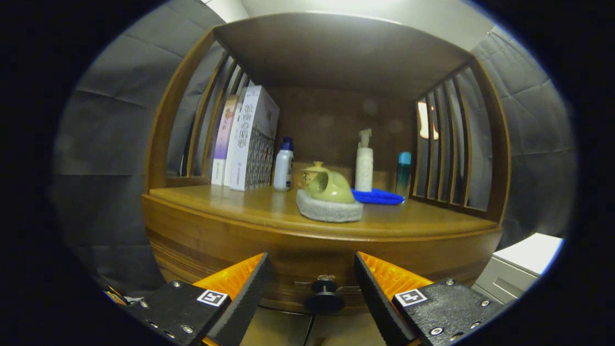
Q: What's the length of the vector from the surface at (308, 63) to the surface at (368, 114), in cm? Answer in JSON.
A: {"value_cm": 25.8}
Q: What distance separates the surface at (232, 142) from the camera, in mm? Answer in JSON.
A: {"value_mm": 355}
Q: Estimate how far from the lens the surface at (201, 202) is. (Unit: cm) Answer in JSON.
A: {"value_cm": 19.4}
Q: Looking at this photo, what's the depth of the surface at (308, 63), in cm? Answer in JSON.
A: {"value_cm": 38.2}
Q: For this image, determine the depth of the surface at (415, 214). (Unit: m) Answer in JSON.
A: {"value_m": 0.251}
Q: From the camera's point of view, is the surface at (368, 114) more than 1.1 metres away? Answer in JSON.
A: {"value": false}
